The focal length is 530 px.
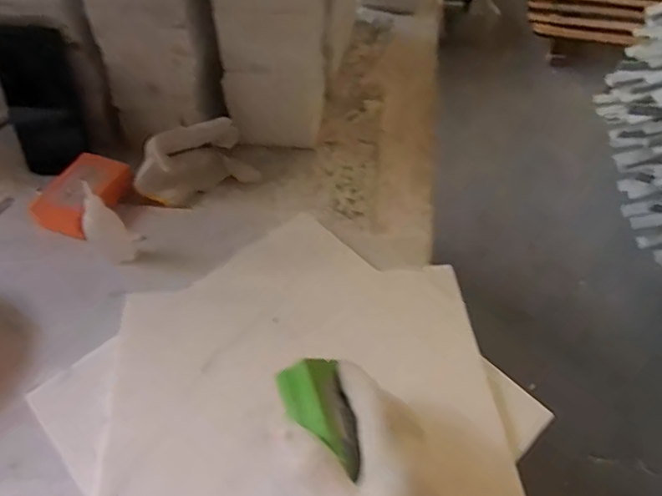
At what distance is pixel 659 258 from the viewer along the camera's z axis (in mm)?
1458

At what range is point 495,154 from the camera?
190.8 cm

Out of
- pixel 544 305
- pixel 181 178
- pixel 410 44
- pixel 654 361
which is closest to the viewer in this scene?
pixel 181 178

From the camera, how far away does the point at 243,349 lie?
0.462 metres

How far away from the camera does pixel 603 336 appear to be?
1414mm

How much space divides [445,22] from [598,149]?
0.897 m

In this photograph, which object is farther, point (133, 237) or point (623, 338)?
point (623, 338)

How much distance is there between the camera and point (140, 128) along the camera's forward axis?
0.635m

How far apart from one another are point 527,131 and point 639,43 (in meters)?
0.423

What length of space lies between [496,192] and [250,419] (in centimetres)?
155.1

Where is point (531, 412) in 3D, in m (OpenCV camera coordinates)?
(0.162, 0.133, 0.431)

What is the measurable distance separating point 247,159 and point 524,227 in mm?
1261

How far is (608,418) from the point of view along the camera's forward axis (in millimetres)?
1390

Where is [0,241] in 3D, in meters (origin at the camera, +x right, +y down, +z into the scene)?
(-0.352, -0.007, 0.569)

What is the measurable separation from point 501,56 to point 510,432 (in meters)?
2.226

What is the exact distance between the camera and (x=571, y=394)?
142.2 cm

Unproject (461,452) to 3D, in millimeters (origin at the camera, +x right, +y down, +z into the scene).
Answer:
(95, 148, 388)

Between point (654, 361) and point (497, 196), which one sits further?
point (497, 196)

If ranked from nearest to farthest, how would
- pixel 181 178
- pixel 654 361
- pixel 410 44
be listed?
pixel 181 178
pixel 410 44
pixel 654 361

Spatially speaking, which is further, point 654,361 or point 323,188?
point 654,361

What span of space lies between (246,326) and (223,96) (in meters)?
0.297

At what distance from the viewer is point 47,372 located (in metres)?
0.465

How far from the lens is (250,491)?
390 mm
